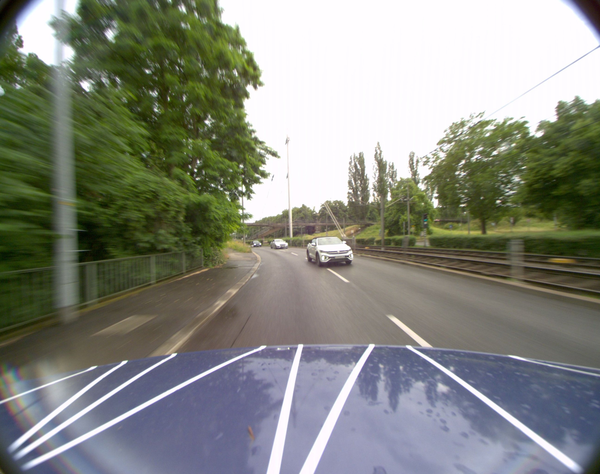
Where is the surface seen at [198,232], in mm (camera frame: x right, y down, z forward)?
(-5492, -348, 11282)

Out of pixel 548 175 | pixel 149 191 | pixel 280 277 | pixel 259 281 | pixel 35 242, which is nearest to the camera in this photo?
pixel 35 242

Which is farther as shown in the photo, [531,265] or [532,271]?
[531,265]

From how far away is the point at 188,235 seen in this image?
1000 cm

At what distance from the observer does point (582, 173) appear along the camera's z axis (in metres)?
16.4

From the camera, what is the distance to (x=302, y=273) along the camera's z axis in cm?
993

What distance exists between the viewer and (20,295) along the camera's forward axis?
406 centimetres

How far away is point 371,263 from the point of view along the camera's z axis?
1163 cm

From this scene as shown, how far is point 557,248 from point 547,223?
7442cm

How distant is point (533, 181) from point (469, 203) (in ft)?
38.6

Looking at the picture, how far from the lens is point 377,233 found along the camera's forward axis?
201 ft

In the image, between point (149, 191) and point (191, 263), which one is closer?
point (149, 191)

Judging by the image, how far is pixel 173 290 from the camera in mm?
6771

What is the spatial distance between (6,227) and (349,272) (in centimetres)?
912

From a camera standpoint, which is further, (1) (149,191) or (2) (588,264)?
(2) (588,264)

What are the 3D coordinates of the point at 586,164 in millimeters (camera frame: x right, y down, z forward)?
(21437, -5638, 15838)

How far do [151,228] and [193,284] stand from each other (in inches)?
102

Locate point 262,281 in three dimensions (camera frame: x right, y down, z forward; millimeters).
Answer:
(-1547, 1680, 8373)

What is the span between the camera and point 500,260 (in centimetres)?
1089

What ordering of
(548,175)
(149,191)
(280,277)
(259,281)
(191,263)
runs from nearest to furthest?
(149,191)
(259,281)
(280,277)
(191,263)
(548,175)

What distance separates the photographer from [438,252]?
1720 cm

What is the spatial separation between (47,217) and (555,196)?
2934 centimetres

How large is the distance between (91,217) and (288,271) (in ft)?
24.0
